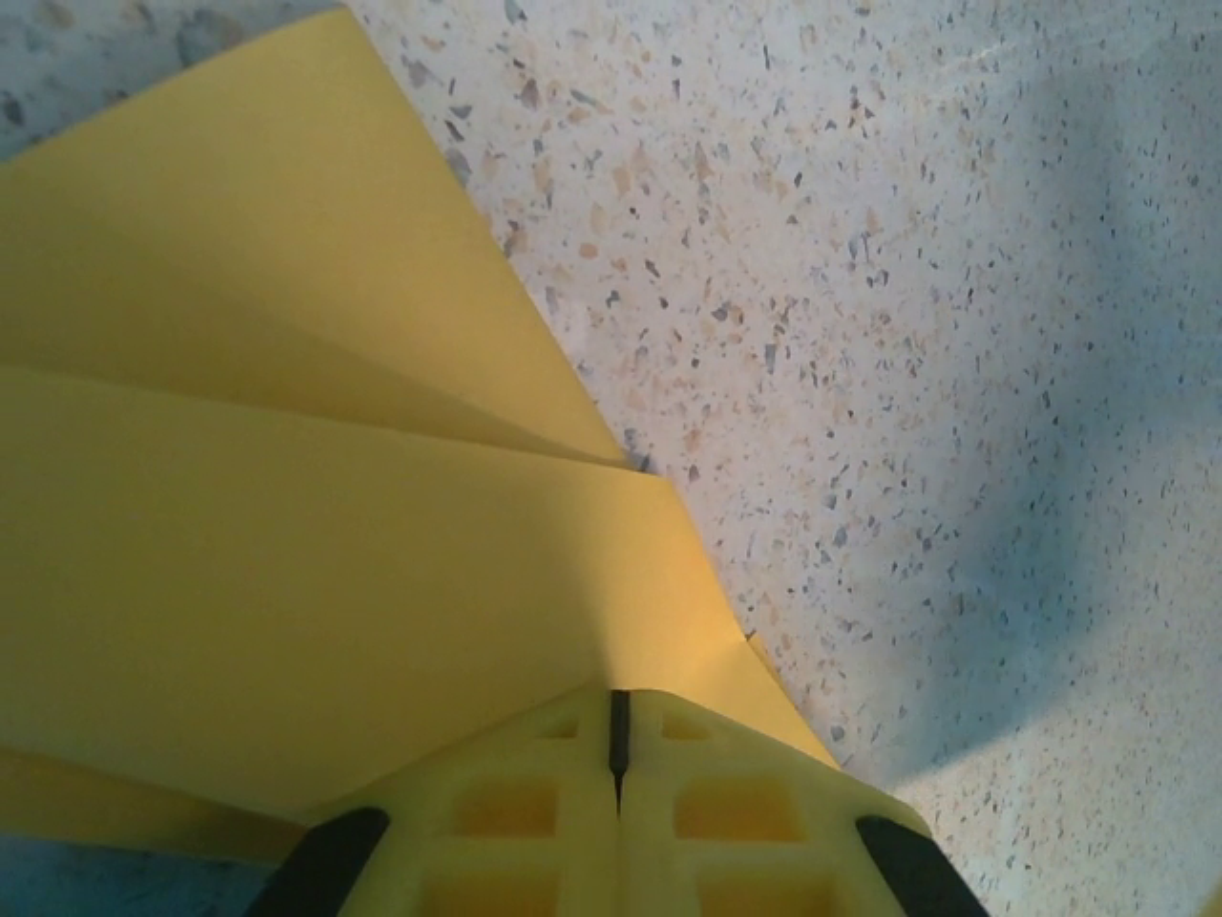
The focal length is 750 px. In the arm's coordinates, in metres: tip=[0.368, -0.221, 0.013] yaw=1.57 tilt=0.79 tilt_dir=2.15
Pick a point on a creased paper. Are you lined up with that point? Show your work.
Creased paper: pixel (289, 537)
Spot straight below the gripper: (616, 728)
Gap right in the image ≈ -0.039 m
Gap up in the image ≈ 0.029 m
Image right, in the arm's axes = (cos(yaw), sin(yaw)) = (cos(1.57), sin(1.57)) = (0.001, 1.000)
Image up, in the arm's axes = (-sin(yaw), cos(yaw)) = (-1.000, 0.001)
Move = gap right × image right + gap up × image up = -0.039 × (0.001, 1.000) + 0.029 × (-1.000, 0.001) = (-0.029, -0.039) m
Target = tip + move = (0.368, -0.221) + (-0.029, -0.039) = (0.339, -0.260) m
Length of the move = √((-0.029)² + (-0.039)²) = 0.049 m
Lined up (within 0.02 m)? 0.049 ≥ 0.02, so no
